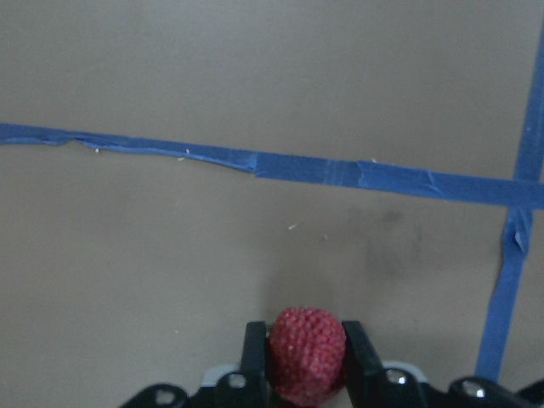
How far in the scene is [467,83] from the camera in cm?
14.3

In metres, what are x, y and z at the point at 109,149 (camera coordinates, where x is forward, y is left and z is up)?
(0.152, 0.063, 0.022)

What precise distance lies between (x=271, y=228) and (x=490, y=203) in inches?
3.31

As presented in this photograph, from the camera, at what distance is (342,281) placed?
157 mm

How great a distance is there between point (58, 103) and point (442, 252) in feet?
0.520

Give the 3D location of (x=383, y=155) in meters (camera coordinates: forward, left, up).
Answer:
(0.149, -0.042, 0.019)

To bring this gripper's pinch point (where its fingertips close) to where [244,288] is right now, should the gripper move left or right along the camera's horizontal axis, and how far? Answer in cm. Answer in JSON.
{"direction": "left", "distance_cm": 2.4}

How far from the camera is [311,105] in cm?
14.7

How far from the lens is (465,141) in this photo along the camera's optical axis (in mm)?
147

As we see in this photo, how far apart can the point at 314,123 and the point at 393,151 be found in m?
0.032

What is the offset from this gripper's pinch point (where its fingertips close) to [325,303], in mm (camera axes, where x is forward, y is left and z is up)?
(-2, -9, 18)

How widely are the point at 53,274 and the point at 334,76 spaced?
0.445 feet

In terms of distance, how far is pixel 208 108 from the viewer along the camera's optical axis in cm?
14.8

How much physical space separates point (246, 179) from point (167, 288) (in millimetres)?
55

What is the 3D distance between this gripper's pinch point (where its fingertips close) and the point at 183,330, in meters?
0.050

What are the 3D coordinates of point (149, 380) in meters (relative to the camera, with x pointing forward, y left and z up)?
(0.167, 0.053, -0.074)

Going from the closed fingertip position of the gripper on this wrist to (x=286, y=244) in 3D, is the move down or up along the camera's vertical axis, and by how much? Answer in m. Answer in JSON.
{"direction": "up", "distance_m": 0.042}

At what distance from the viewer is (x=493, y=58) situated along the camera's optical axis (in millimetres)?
142

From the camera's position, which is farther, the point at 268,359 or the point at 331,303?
the point at 331,303

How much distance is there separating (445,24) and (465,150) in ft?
0.151

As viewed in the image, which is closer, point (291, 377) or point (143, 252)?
point (291, 377)

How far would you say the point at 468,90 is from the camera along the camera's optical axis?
0.144m

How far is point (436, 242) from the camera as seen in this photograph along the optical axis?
0.153 meters

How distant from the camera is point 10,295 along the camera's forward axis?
0.534 feet
